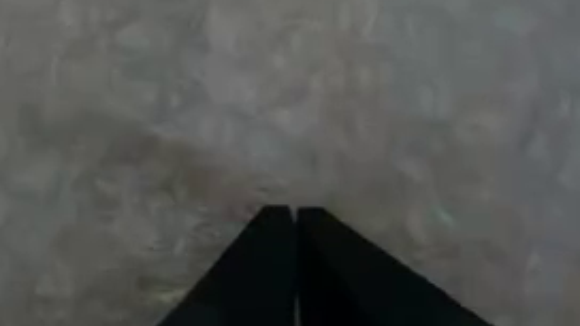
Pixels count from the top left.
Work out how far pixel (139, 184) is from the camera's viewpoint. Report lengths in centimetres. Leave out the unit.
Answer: 10.3
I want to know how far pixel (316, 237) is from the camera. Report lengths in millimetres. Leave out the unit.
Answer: 94
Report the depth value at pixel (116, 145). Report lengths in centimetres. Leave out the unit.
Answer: 10.2
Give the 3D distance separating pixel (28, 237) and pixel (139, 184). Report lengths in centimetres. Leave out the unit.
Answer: 1.8
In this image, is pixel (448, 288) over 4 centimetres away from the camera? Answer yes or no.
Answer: yes
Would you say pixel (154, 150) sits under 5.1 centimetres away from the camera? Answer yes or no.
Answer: no
